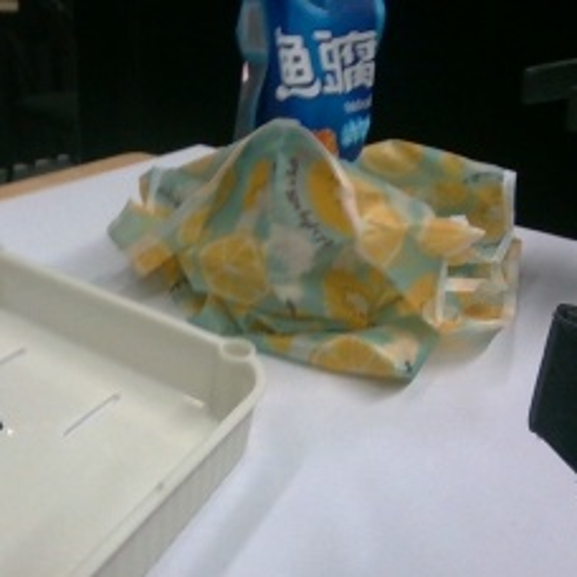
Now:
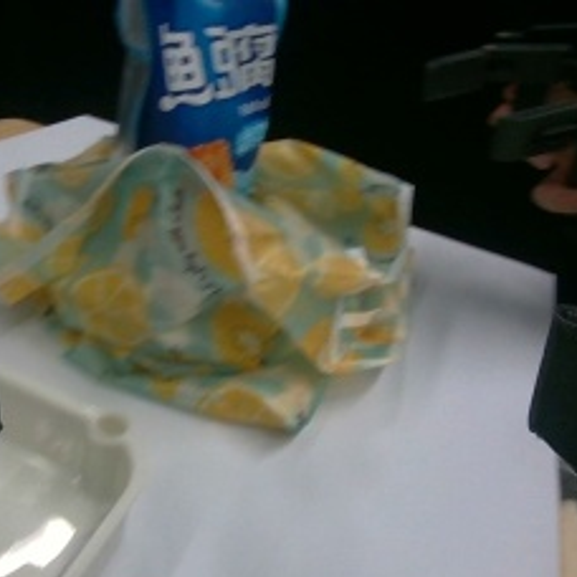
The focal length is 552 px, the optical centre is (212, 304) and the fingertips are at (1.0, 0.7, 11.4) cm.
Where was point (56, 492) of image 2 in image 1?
[182, 415]
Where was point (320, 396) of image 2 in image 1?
[427, 351]
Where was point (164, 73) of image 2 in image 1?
[279, 68]
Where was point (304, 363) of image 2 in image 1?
[411, 320]
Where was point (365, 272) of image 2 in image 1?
[467, 228]
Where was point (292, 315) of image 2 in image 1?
[397, 266]
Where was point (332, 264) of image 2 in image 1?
[435, 222]
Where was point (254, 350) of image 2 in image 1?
[362, 308]
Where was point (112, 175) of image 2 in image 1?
[234, 153]
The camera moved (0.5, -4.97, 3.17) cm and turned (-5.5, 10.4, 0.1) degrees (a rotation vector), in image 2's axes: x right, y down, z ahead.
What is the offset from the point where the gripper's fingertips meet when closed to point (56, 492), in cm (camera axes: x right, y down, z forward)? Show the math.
Same point in image 1: (182, 415)
Lens distortion: small
With the camera's turn undone = (182, 415) rotated by (5.5, -10.4, -0.1) degrees = (81, 363)
Disparity in y = 363 − 492 = -129 px
Pixels from centre = 363 − 304 = 59 px
Depth = (focal length × move down − pixels from centre × move ahead) / disparity = (552 × (-4.97) − 59 × 3.17) / (-129) = (-2743.44 − 187.03) / (-129) = -2930.47 / (-129) = 22.7 cm
Right of the camera = (x − centre x) × depth / focal length = (56 − 212) × 22.7 / 552 = -6.4 cm
Down from the camera = (y − centre y) × depth / focal length = (492 − 304) × 22.7 / 552 = 7.7 cm
From the fingertips = (right, down, depth) − fingertips = (-6.4, 7.7, 22.7) − (1.0, 0.7, 11.4) = (-7.4, 7.0, 11.3) cm
Is that point where the fingertips would close? no
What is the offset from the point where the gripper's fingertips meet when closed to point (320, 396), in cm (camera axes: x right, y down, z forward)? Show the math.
Same point in image 1: (427, 351)
Lens distortion: small
With the camera's turn undone = (427, 351) rotated by (5.5, -10.4, -0.1) degrees = (318, 296)
Disparity in y = 296 − 396 = -100 px
Pixels from centre = 296 − 304 = -8 px
Depth = (focal length × move down − pixels from centre × move ahead) / disparity = (552 × (-4.97) − (-8) × 3.17) / (-100) = (-2743.44 − (-25.36)) / (-100) = -2718.08 / (-100) = 27.2 cm
Right of the camera = (x − centre x) × depth / focal length = (320 − 212) × 27.2 / 552 = 5.3 cm
Down from the camera = (y − centre y) × depth / focal length = (396 − 304) × 27.2 / 552 = 4.5 cm
From the fingertips = (right, down, depth) − fingertips = (5.3, 4.5, 27.2) − (1.0, 0.7, 11.4) = (4.3, 3.8, 15.8) cm
Is that point where the fingertips would close? no
